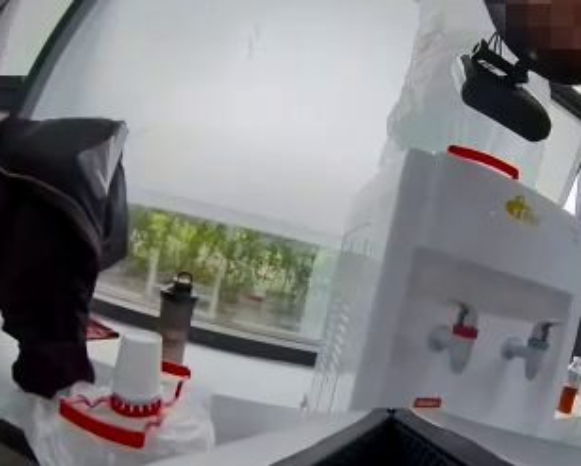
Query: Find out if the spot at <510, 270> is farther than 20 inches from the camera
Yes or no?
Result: no
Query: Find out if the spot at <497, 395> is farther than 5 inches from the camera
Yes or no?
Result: yes
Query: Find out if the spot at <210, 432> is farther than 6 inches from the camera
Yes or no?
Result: yes
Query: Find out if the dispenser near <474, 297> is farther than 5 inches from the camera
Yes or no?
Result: yes
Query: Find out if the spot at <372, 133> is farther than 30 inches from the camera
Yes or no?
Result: yes
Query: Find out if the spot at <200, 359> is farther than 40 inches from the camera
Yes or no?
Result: no
